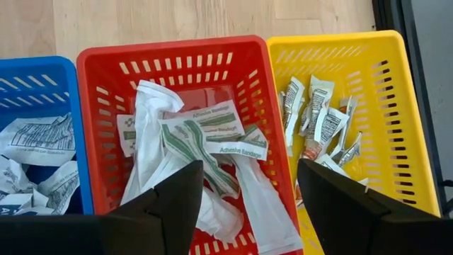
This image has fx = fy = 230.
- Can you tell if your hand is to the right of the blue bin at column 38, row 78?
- Yep
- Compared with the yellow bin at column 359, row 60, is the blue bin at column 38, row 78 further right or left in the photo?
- Left
